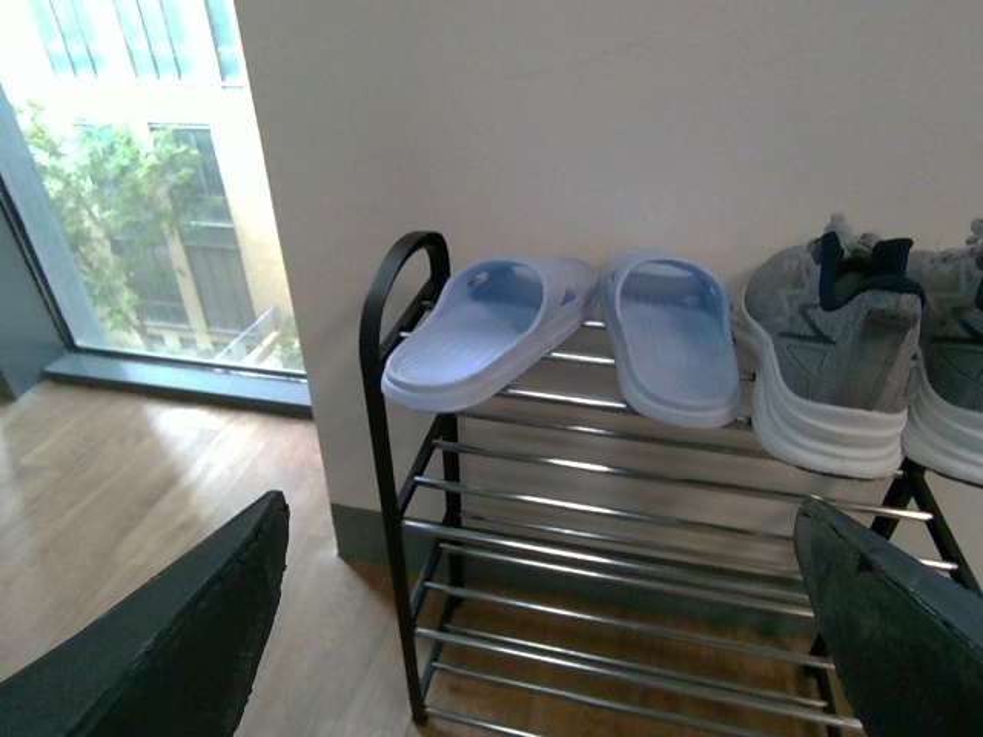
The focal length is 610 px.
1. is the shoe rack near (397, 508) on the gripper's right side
No.
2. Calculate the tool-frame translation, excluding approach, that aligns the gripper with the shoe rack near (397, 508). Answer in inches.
Left by 3.5 in and down by 11.1 in.
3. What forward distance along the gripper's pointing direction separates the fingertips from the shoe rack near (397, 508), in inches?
12.2 in.
